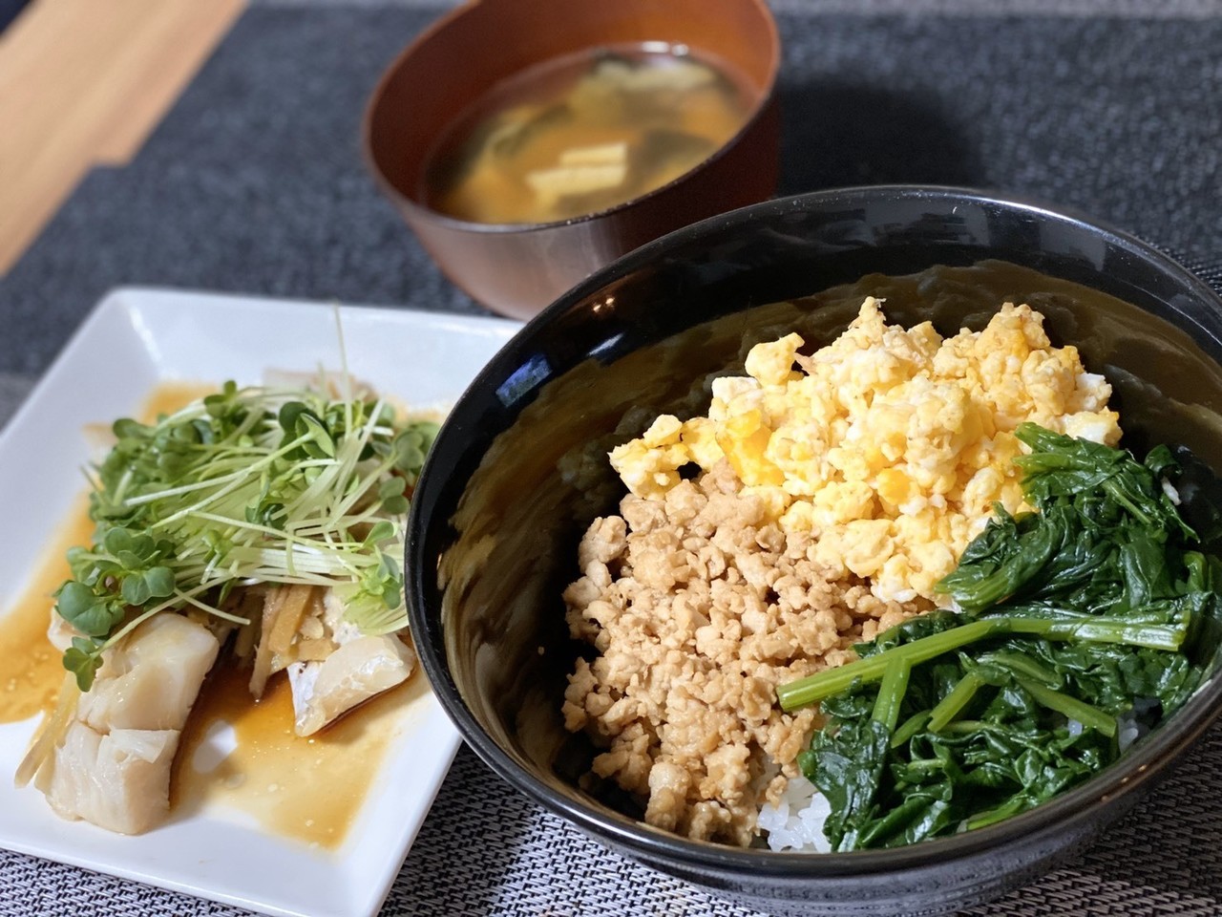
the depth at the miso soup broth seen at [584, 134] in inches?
About 17.7 inches.
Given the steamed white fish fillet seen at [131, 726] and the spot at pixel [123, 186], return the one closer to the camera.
The steamed white fish fillet seen at [131, 726].
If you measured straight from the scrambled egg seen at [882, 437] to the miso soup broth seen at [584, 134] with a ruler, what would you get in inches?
About 6.1 inches.
